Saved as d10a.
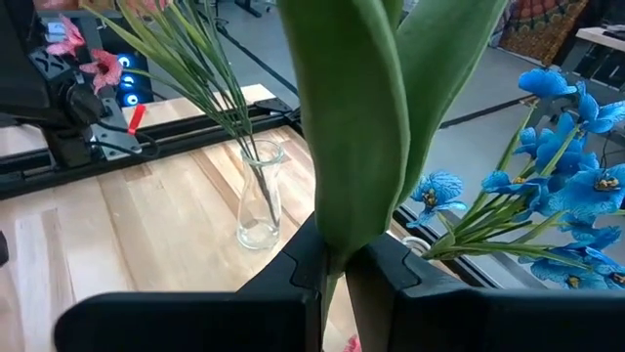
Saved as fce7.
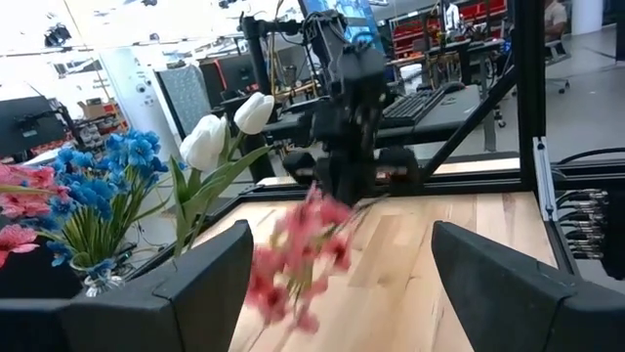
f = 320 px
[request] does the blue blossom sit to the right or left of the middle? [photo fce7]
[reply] left
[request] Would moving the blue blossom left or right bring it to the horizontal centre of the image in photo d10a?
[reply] left
